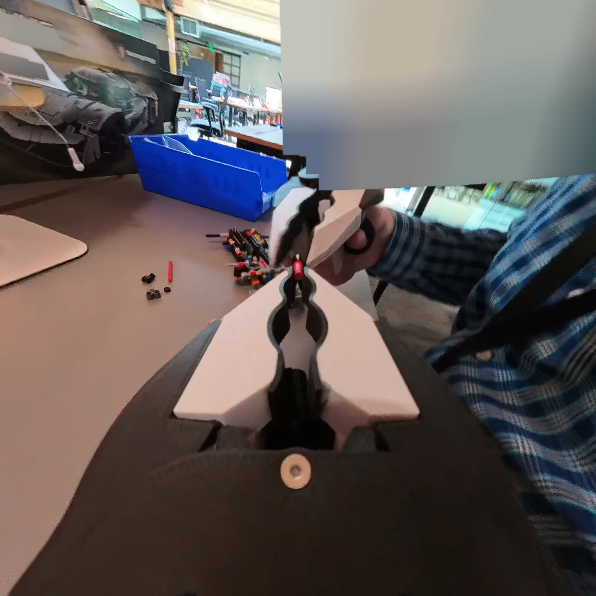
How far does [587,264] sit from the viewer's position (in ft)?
0.53

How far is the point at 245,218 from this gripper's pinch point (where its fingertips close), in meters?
0.44

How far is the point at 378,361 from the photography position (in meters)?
0.08

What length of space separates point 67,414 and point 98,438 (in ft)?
0.11

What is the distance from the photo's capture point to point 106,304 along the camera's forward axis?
0.915 ft

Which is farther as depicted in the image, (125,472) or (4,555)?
(4,555)

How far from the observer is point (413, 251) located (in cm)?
30.0

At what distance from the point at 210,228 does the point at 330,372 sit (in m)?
0.47

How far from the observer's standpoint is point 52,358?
217 mm

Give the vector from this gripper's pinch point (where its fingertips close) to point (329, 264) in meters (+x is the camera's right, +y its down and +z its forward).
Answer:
(0.031, -0.019, 0.098)

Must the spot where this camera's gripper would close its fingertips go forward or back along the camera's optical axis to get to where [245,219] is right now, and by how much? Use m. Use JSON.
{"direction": "forward", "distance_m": 0.402}

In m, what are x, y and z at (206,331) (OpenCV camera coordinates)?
(-0.033, 0.012, 0.090)

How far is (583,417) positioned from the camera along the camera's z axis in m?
0.13

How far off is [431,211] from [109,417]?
4.56 m

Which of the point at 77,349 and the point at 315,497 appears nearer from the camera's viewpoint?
the point at 315,497

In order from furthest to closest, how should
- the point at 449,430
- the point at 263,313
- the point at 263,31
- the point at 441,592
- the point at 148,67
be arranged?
the point at 263,31 > the point at 148,67 > the point at 263,313 > the point at 449,430 > the point at 441,592

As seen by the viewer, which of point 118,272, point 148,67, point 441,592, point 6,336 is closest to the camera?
point 441,592

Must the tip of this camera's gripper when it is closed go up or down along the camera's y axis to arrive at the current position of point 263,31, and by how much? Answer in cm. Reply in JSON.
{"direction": "up", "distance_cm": 511.7}

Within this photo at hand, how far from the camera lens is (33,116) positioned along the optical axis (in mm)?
438

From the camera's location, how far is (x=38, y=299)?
0.862 ft

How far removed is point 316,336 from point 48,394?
0.23 meters

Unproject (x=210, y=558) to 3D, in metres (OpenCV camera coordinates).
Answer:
(-0.014, 0.041, 0.039)

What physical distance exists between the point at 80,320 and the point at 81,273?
3.56 inches

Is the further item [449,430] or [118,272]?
[118,272]

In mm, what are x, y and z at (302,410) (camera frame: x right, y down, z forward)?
(4, 102, 226)

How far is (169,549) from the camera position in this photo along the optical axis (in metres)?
0.04

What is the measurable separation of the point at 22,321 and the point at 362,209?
0.33m
